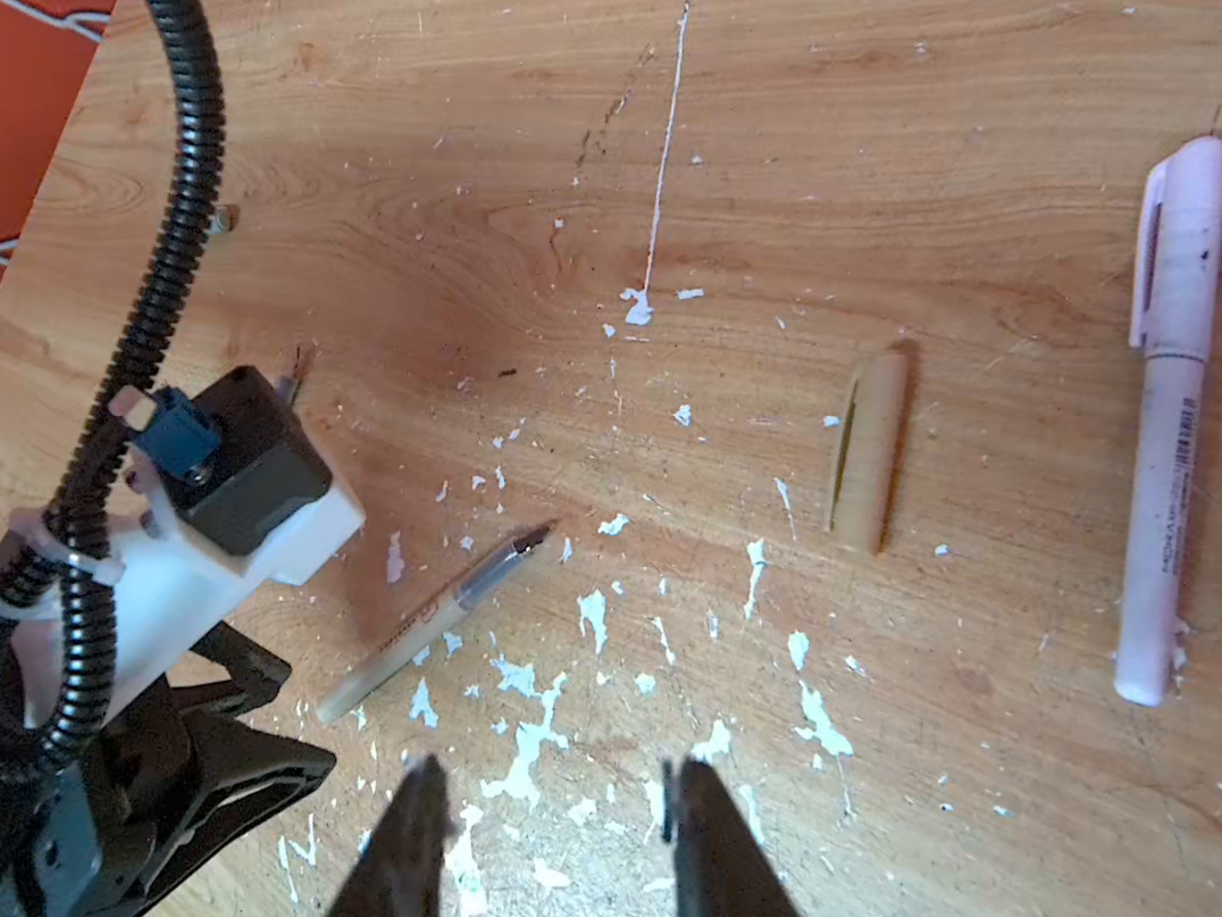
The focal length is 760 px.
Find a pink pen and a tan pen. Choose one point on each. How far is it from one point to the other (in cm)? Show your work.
Pink pen: pixel (1185, 197), depth ≈ 20.3 cm
Tan pen: pixel (435, 618), depth ≈ 29.6 cm
Offset across the image ≈ 25.2 cm
Depth offset = 29.6 - 20.3 = 9.3 cm
Total distance = √(offset across the image² + depth offset²) = √(25.2² + 9.3²) = 26.9 cm
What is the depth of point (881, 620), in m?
0.221
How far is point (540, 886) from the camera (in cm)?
25.0
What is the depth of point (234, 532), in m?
0.182
